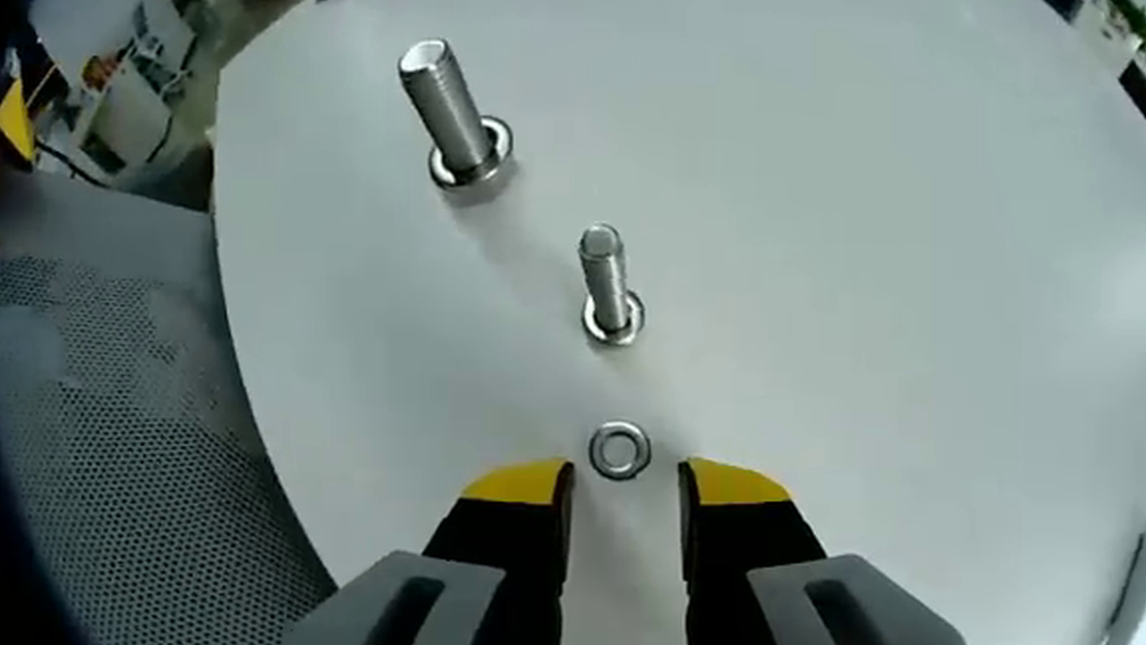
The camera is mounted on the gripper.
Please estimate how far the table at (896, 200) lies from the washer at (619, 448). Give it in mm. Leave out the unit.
163
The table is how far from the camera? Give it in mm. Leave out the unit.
161
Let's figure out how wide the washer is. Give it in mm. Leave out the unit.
21
